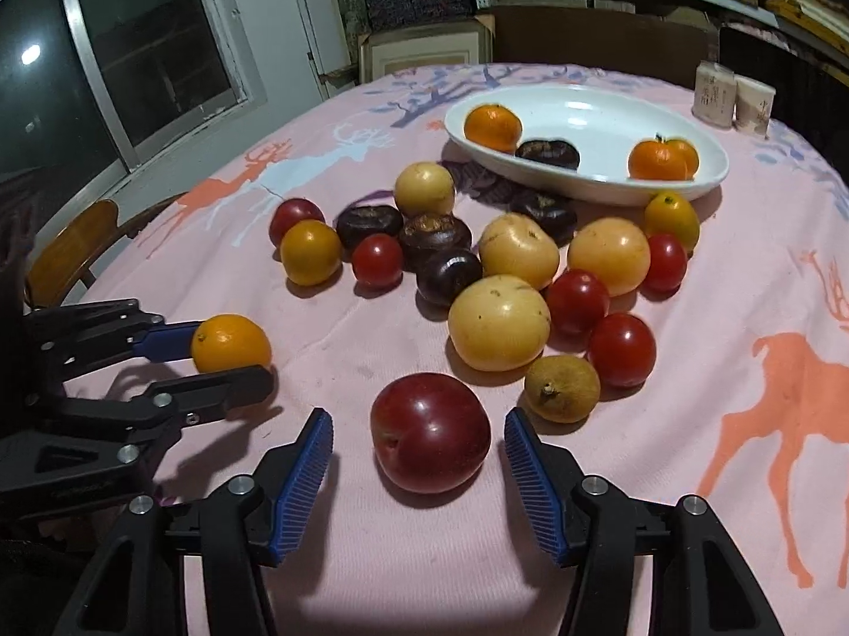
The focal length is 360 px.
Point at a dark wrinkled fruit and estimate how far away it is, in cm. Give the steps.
Position in the image: (448, 271)
Edges: (422, 296), (471, 253)
Apparent size = sqrt((471 - 422)**2 + (296 - 253)**2) = 65 px
Physical size ~ 3.2 cm
Depth = focal length * physical size / apparent size = 360 * 3.2 / 65 = 17.7 cm
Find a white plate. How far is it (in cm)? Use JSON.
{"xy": [601, 123], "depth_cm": 31.1}
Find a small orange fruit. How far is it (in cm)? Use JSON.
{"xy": [230, 340], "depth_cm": 13.5}
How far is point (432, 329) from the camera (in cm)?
17.6
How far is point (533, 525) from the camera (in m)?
0.08
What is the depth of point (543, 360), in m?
0.13
